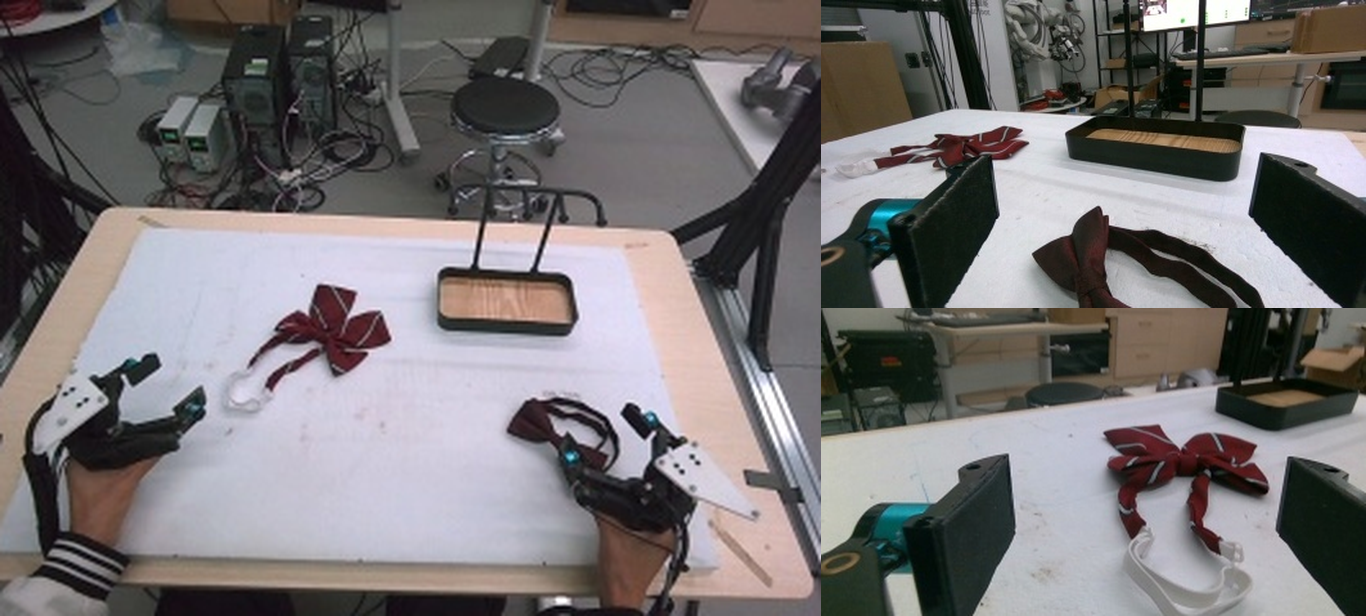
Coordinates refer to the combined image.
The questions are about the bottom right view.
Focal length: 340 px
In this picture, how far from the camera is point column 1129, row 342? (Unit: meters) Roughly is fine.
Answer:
2.9m
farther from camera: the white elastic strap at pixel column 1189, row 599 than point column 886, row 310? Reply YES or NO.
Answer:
NO
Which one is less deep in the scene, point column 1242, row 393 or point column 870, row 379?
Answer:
Point column 1242, row 393
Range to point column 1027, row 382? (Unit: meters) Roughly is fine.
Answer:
2.1m
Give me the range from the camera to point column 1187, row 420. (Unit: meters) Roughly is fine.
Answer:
0.4m
